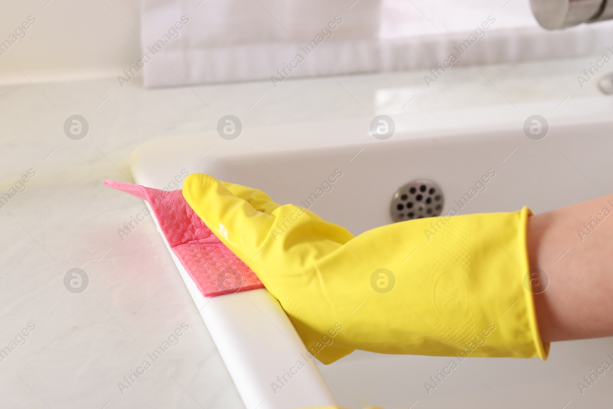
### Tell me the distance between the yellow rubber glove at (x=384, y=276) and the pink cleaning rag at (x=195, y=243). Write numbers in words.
one hundred forty-two millimetres

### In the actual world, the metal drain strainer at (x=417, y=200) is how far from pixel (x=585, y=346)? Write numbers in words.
two hundred thirty-one millimetres

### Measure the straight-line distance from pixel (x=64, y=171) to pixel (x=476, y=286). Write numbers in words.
three hundred fifty-nine millimetres

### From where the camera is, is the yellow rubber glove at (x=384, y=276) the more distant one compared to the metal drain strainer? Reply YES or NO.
NO

